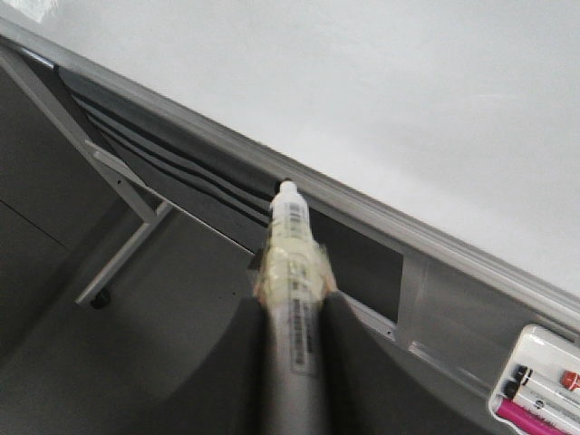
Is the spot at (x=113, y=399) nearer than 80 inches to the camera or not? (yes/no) yes
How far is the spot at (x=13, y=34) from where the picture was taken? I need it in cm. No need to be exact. 46 centimeters from the camera.
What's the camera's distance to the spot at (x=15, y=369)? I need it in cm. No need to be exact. Somewhere near 119 centimeters.
